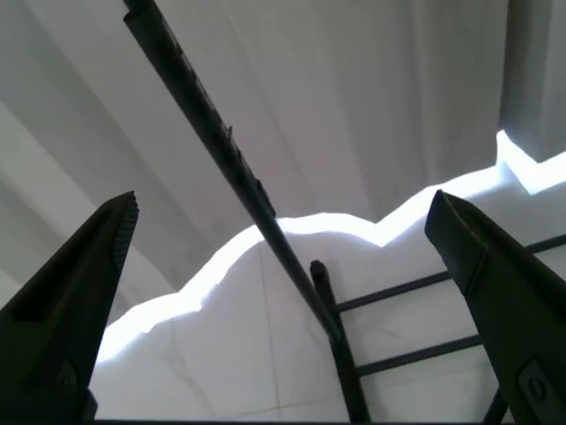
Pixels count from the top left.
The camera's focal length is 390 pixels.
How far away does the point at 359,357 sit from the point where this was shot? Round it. 77 centimetres
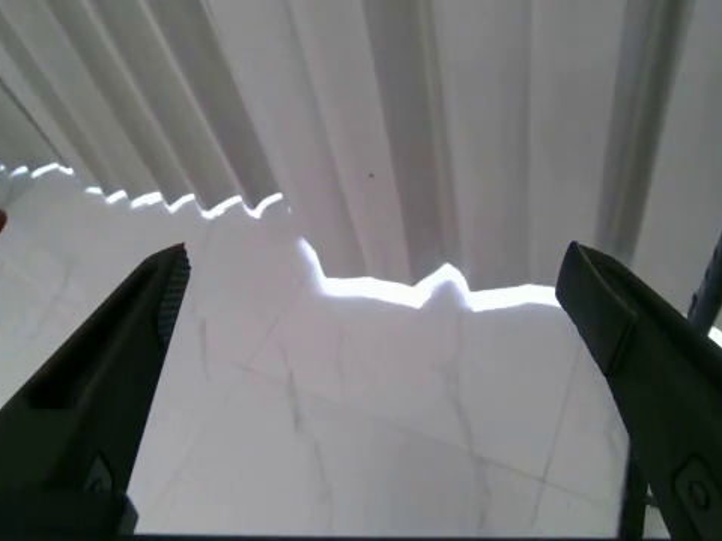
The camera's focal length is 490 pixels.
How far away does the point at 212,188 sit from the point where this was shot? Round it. 163 centimetres
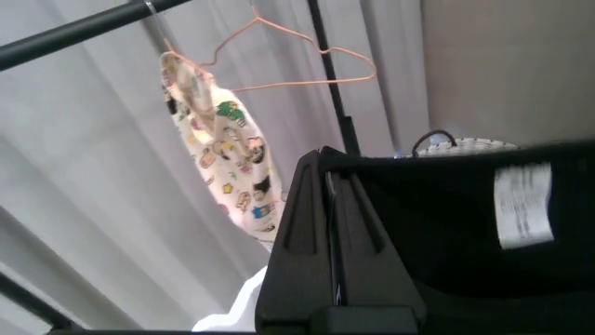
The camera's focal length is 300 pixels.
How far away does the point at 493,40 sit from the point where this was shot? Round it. 126 centimetres
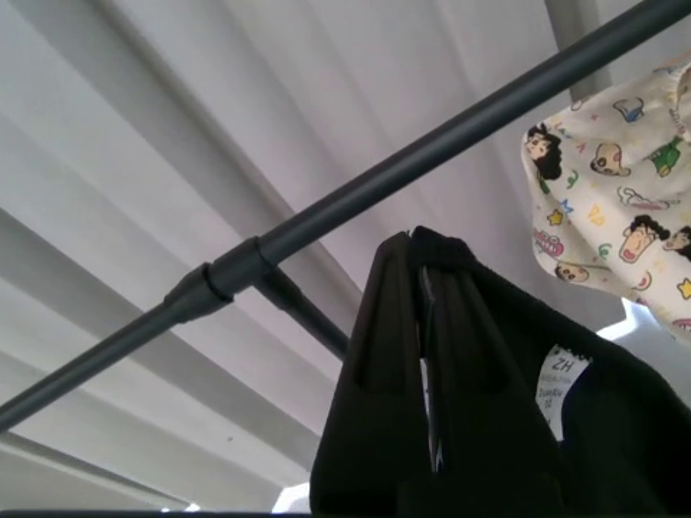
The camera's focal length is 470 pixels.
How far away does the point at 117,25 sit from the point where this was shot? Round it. 57 centimetres
